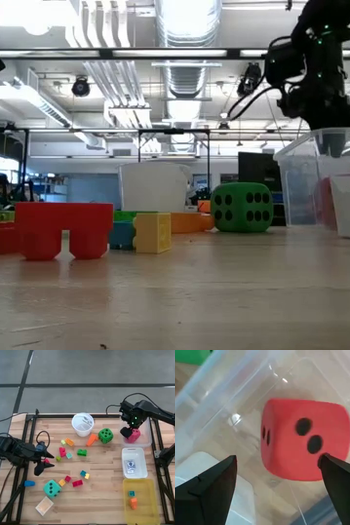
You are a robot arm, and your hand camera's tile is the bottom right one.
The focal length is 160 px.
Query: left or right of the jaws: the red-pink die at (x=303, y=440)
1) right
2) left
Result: 1
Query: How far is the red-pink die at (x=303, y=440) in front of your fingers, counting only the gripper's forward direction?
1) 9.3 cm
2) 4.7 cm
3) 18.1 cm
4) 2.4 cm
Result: 2
